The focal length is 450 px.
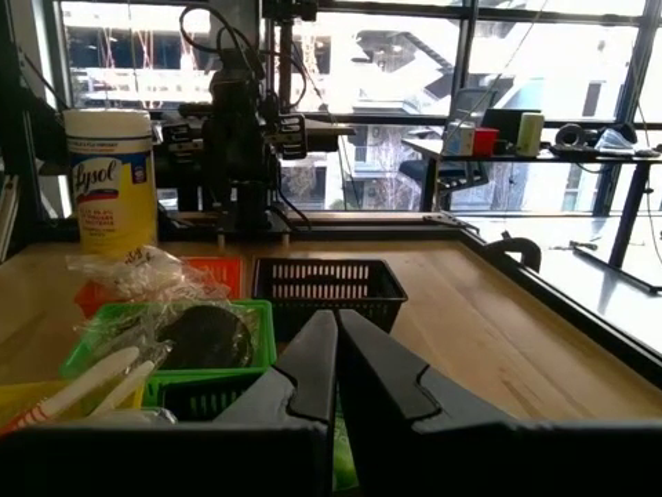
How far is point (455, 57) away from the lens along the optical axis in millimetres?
3626

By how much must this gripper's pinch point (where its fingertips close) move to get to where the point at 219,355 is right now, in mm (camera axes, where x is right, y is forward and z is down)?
(-91, 242, 67)

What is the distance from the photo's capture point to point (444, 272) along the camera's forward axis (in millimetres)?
667

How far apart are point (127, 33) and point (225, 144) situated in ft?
10.925

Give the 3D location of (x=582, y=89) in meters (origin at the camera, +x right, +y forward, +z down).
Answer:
(2.068, 3.812, -1.313)

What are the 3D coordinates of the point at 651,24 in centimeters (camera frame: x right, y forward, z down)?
(256.9, 375.6, -180.1)

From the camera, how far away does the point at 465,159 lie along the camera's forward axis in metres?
2.405

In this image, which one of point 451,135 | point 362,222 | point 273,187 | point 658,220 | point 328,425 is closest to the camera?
point 328,425

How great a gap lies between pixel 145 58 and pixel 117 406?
141.55 inches

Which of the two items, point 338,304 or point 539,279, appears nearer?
point 338,304

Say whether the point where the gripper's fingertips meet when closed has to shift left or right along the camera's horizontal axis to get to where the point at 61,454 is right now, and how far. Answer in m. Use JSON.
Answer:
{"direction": "left", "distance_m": 0.023}

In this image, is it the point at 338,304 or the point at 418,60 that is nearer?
the point at 338,304

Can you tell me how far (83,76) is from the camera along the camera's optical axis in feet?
10.563

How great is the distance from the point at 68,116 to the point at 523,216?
3.989 m

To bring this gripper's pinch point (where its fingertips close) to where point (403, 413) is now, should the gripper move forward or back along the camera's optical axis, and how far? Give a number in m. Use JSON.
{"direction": "back", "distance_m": 0.049}

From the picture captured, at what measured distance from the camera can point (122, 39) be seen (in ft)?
10.508

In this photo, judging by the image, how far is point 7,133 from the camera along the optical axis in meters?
0.625

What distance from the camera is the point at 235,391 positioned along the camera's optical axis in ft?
1.025

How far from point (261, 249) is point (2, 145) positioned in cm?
42.0

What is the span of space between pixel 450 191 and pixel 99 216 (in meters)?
3.190

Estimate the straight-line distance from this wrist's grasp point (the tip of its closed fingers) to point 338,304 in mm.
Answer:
336

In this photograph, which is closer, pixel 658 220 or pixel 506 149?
pixel 506 149

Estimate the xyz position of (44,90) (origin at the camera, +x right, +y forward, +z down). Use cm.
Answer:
(-44.5, 65.8, -24.6)

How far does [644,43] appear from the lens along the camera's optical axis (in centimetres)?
378.3

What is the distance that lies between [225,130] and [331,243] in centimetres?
29.0

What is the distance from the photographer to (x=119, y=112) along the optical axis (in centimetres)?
54.7

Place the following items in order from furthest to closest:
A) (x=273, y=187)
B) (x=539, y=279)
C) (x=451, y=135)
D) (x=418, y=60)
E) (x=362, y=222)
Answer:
1. (x=418, y=60)
2. (x=451, y=135)
3. (x=362, y=222)
4. (x=273, y=187)
5. (x=539, y=279)
